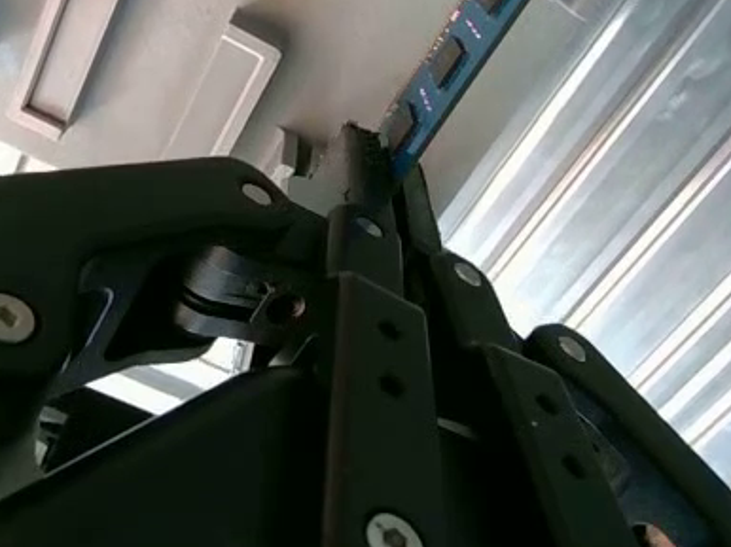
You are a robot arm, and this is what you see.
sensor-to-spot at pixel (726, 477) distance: 330mm
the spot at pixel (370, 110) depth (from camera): 232mm
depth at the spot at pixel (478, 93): 230mm
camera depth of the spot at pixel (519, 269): 271mm
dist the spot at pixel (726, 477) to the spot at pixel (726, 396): 46mm
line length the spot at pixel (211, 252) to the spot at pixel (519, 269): 181mm
